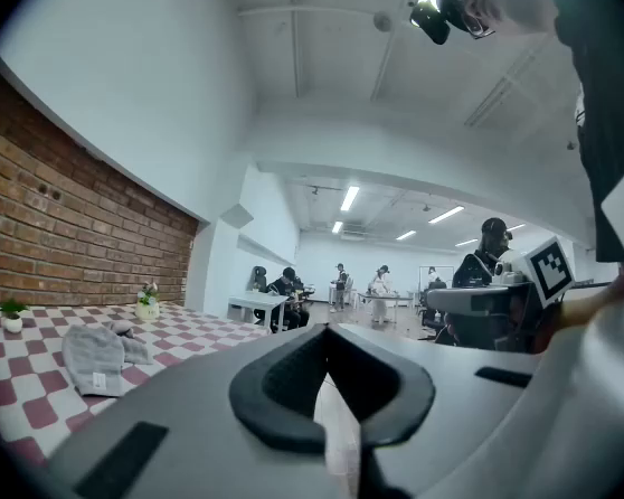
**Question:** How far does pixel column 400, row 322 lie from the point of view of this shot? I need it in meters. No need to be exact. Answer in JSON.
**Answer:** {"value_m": 3.9}

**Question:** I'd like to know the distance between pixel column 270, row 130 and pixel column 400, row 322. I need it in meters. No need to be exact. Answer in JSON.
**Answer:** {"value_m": 4.9}

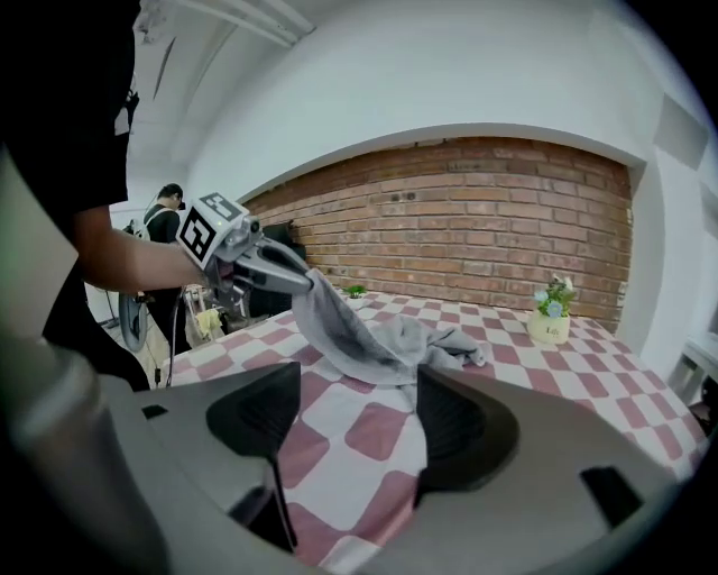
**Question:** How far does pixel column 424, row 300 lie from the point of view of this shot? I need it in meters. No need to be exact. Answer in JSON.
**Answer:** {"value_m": 0.7}

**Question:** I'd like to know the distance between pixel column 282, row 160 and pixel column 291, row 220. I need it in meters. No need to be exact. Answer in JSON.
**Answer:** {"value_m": 0.4}

